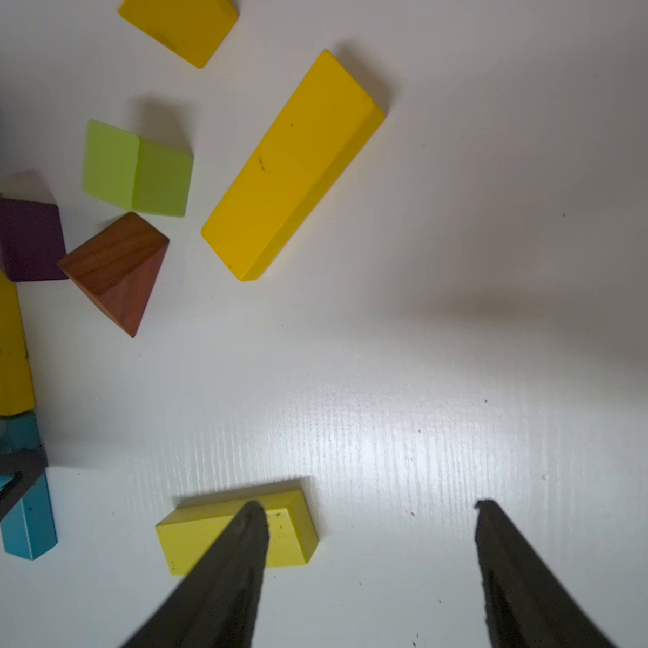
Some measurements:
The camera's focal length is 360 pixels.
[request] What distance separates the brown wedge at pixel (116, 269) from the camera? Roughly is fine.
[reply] 18 cm or so.
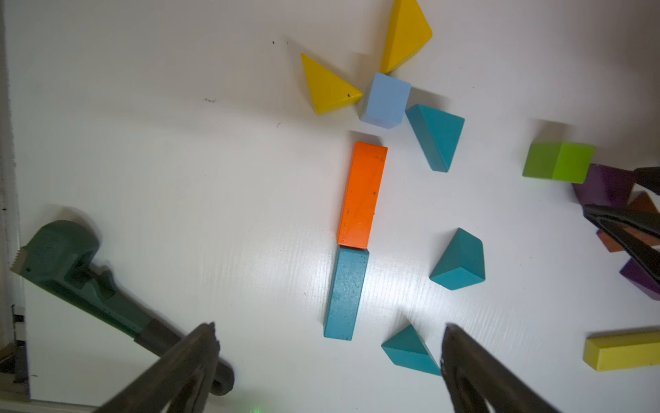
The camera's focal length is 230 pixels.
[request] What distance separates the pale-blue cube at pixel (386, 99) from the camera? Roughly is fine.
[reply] 18 cm or so.
